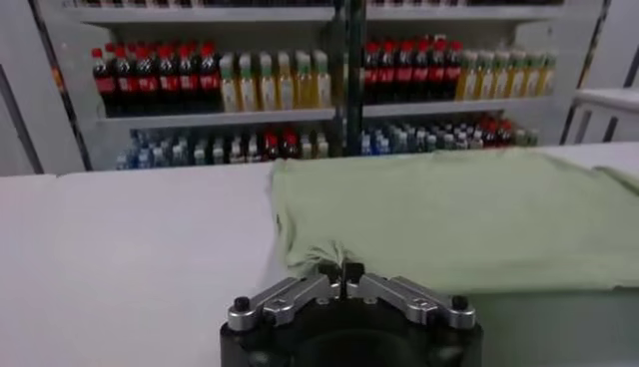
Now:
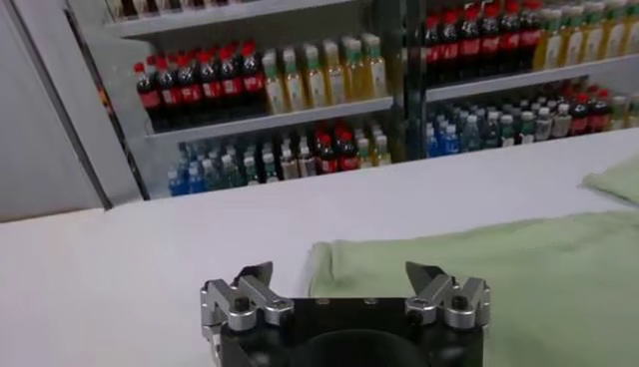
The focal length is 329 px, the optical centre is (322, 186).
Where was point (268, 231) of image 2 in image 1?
[199, 199]
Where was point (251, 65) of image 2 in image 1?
[208, 65]
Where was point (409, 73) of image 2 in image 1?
[349, 90]
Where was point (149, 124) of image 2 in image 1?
[102, 108]
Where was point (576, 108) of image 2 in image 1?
[487, 136]
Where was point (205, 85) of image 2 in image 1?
[162, 77]
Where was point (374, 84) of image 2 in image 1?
[320, 96]
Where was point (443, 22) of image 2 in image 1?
[383, 50]
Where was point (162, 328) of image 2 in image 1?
[105, 257]
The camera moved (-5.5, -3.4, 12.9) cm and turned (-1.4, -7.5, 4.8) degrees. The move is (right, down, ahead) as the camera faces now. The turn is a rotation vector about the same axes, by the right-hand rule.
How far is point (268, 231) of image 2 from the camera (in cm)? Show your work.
Same point in image 1: (199, 199)
Lens distortion: small
Corrected for the turn = (199, 199) rotated by (1.4, 7.5, -4.8) degrees = (247, 199)
Disparity in y = 199 - 231 = -32 px
Pixels from centre = 199 - 186 = 13 px
Depth = (focal length * move down - pixels from centre * move ahead) / disparity = (329 * (-3.4) - 13 * 12.9) / (-32) = (-1118.6 - 167.7) / (-32) = -1286.3 / (-32) = 40.2 cm
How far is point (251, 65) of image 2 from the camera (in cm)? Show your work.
Same point in image 1: (208, 65)
Lens distortion: small
Corrected for the turn = (208, 65) rotated by (1.4, 7.5, -4.8) degrees = (244, 68)
Disparity in x = 244 - 251 = -7 px, too small to triangulate
Depth ~ 110.9 cm
